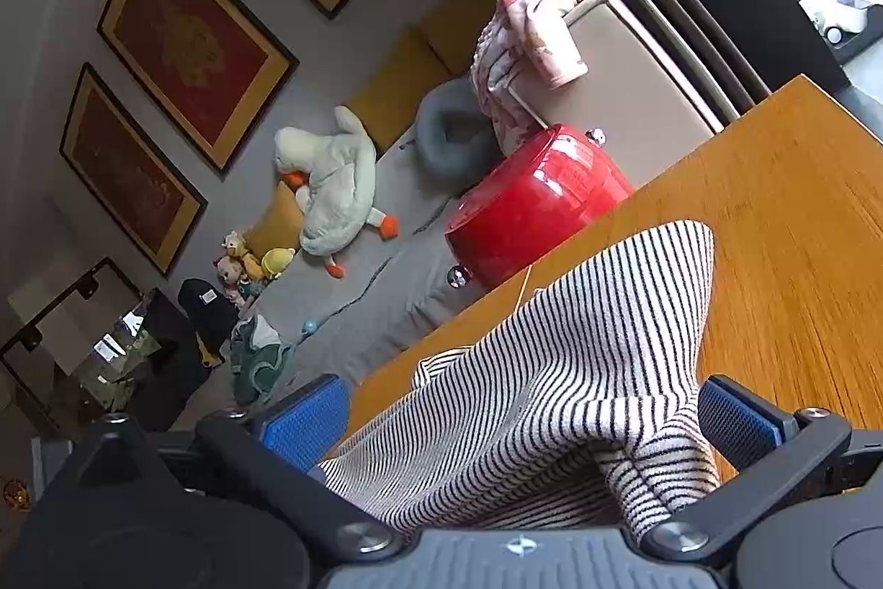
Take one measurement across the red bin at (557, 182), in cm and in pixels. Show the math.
True size ≈ 23.6 cm
Edges: (454, 252), (602, 151)
Size in the image = sqrt((602 - 454)^2 + (252 - 151)^2) = 179 px
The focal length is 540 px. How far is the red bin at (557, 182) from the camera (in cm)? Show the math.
Depth = focal length * true size / size in the image = 540 * 23.6 / 179 = 71.2 cm
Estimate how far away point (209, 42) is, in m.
1.80
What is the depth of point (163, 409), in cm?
219.1
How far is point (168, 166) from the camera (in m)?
2.13
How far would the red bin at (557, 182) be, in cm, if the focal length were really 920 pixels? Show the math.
Depth = focal length * true size / size in the image = 920 * 23.6 / 179 = 121.3 cm
